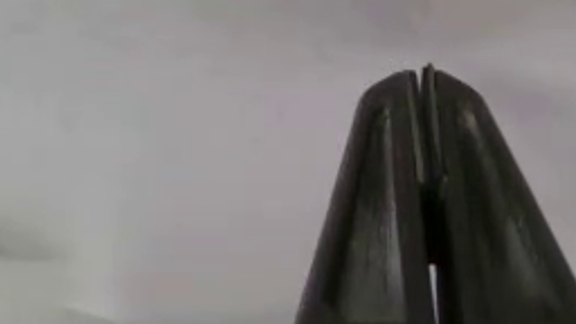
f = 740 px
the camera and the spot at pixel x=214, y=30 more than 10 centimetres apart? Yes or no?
yes
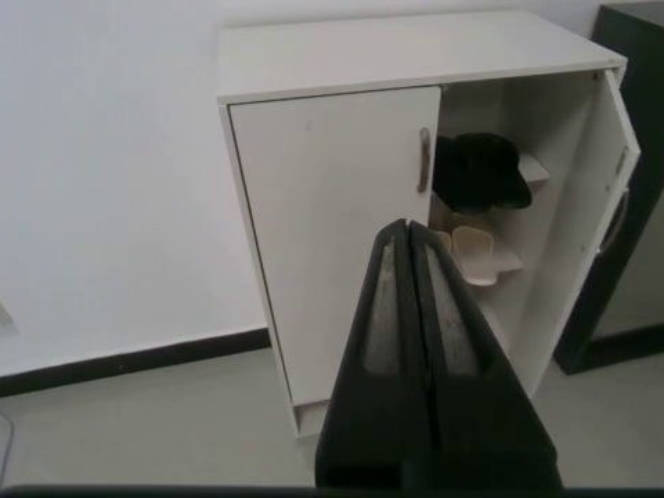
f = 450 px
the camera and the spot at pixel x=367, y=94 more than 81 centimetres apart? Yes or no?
no
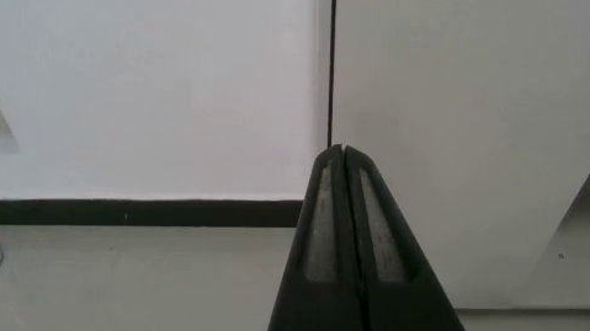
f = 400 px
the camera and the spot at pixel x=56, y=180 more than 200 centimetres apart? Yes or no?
no
